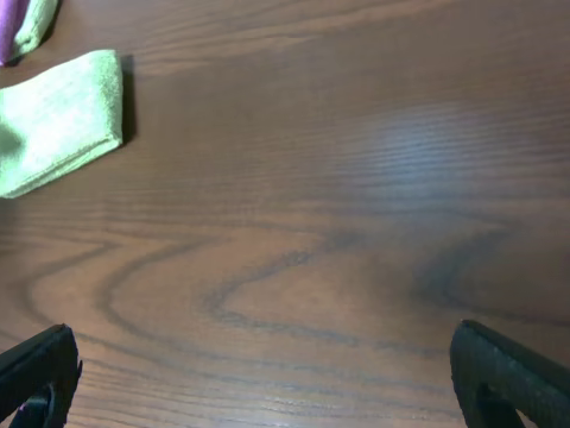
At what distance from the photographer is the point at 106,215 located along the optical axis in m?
0.320

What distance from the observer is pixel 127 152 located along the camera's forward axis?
34.3 centimetres

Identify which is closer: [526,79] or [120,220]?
[526,79]

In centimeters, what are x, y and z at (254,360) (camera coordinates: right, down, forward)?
(-1.9, 8.9, 23.3)

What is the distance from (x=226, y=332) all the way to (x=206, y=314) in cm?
2.0

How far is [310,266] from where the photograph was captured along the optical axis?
0.245m

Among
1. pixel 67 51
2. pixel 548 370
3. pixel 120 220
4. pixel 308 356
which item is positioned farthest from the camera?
pixel 67 51

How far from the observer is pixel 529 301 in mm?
202

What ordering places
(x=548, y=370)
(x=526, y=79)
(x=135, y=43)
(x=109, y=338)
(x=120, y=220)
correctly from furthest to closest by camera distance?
(x=135, y=43) > (x=120, y=220) > (x=109, y=338) > (x=526, y=79) > (x=548, y=370)

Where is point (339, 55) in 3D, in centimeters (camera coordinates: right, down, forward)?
(4.2, -12.5, 30.7)

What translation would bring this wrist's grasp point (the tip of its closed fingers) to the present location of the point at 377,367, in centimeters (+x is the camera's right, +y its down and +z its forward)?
(5.6, 4.8, 11.6)

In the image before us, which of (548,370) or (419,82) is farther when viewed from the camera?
(419,82)

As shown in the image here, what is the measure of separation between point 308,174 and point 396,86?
0.088m

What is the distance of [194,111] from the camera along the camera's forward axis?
336 mm

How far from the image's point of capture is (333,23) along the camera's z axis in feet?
1.059

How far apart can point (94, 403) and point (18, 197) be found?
0.769ft

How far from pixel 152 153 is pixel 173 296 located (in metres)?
0.134

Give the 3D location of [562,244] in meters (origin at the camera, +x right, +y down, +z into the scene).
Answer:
(0.142, 0.016, 0.207)

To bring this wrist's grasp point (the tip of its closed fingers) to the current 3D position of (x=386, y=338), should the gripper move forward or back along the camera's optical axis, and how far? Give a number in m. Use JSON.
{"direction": "forward", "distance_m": 0.121}

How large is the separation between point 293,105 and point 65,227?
8.93 inches

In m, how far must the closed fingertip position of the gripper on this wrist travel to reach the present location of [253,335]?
0.151

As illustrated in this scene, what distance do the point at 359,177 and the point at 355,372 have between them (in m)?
0.120

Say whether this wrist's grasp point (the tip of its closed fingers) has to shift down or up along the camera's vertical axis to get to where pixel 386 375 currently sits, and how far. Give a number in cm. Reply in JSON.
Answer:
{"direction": "down", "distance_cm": 5.1}

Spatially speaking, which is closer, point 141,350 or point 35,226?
point 141,350

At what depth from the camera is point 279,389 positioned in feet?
0.727

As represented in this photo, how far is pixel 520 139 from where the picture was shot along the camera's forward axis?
236mm

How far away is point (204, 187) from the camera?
0.298 metres
